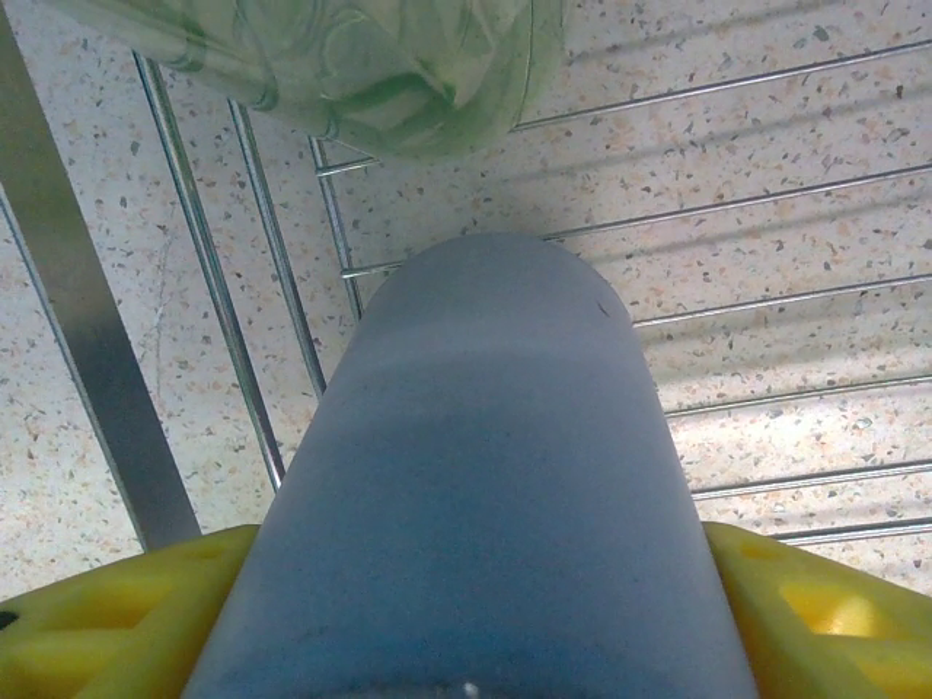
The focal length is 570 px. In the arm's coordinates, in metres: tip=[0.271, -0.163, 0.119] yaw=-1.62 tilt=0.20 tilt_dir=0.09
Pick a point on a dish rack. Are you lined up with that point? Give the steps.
Dish rack: at (63, 268)
Spot straight below the gripper: (485, 360)
Gap right in the picture ≈ -0.063 m
Gap up in the picture ≈ 0.048 m
Picture right, in the arm's axes = (cos(yaw), sin(yaw)) = (cos(-1.62), sin(-1.62)) = (-0.049, -0.999)
Picture up, in the arm's axes = (-sin(yaw), cos(yaw)) = (0.999, -0.049)
Move = gap right × picture right + gap up × picture up = -0.063 × (-0.049, -0.999) + 0.048 × (0.999, -0.049) = (0.051, 0.061) m
New position = tip + move = (0.271, -0.163) + (0.051, 0.061) = (0.322, -0.102) m
Length of the move = √(0.051² + 0.061²) = 0.080 m
Lined up (within 0.02 m)? 0.080 ≥ 0.02, so no
